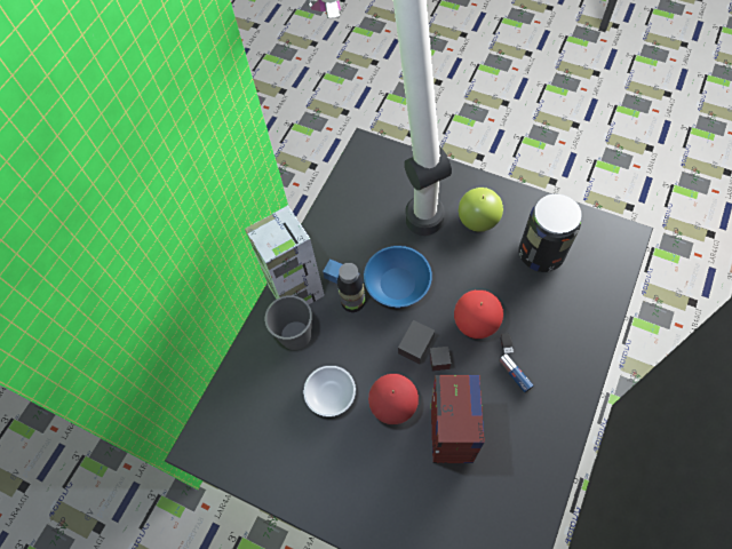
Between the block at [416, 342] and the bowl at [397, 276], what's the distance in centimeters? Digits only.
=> 13.9
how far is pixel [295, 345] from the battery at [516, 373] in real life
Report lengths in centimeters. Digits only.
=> 35.7
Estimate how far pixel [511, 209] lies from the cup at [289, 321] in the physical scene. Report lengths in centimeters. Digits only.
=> 45.1
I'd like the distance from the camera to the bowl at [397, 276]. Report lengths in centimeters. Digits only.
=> 113.8
